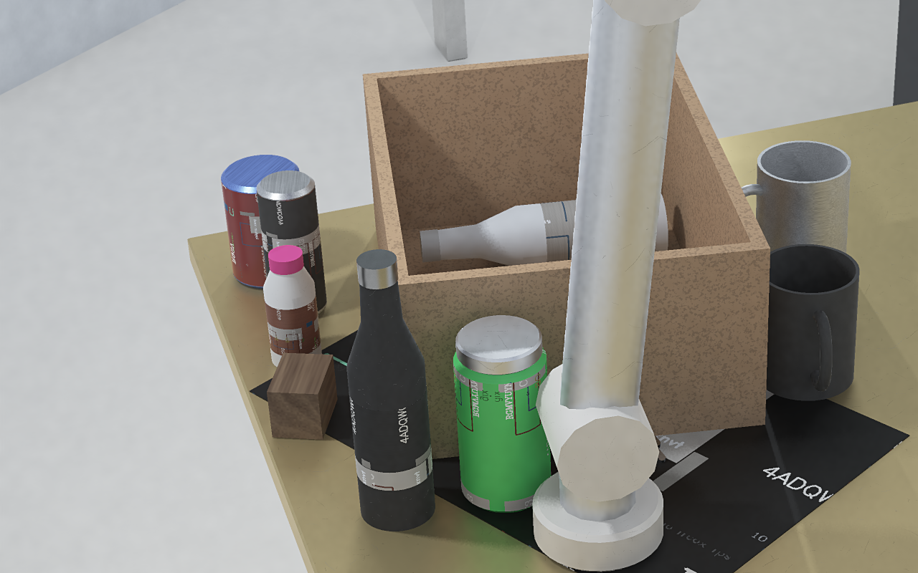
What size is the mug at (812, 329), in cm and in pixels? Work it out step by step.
True size ≈ 13.4 cm
Opposite edges: (810, 400), (815, 244)
Size in pixels = √((815 − 810)² + (400 − 244)²) = 156 px
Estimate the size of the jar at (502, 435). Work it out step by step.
True size ≈ 15.7 cm
Opposite edges: (498, 315), (505, 512)
Size in pixels = √((505 − 498)² + (512 − 315)²) = 197 px
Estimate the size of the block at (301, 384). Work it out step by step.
True size ≈ 7.4 cm
Opposite edges: (300, 438), (303, 354)
Size in pixels = √((303 − 300)² + (438 − 354)²) = 84 px
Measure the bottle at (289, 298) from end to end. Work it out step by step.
True size ≈ 9.7 cm
Opposite edges: (284, 245), (296, 352)
Size in pixels = √((296 − 284)² + (352 − 245)²) = 108 px
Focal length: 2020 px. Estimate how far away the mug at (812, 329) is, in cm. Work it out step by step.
Distance = focal length × true size ÷ size in pixels = 2020 × 13.4 ÷ 156 = 173.5 cm
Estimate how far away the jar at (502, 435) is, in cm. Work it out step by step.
Distance = focal length × true size ÷ size in pixels = 2020 × 15.7 ÷ 197 = 161.0 cm
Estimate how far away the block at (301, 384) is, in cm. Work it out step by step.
Distance = focal length × true size ÷ size in pixels = 2020 × 7.4 ÷ 84 = 178.0 cm
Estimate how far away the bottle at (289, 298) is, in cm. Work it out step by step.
Distance = focal length × true size ÷ size in pixels = 2020 × 9.7 ÷ 108 = 181.4 cm
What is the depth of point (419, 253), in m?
1.96
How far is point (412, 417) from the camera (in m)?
1.55
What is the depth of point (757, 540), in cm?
155.8
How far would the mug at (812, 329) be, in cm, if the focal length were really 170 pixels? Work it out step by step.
Distance = focal length × true size ÷ size in pixels = 170 × 13.4 ÷ 156 = 14.6 cm
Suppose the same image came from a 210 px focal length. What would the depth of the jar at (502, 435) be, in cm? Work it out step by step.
Distance = focal length × true size ÷ size in pixels = 210 × 15.7 ÷ 197 = 16.7 cm
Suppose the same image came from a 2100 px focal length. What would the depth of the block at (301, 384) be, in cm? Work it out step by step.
Distance = focal length × true size ÷ size in pixels = 2100 × 7.4 ÷ 84 = 185.0 cm
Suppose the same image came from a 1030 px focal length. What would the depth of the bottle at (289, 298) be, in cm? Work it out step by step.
Distance = focal length × true size ÷ size in pixels = 1030 × 9.7 ÷ 108 = 92.5 cm
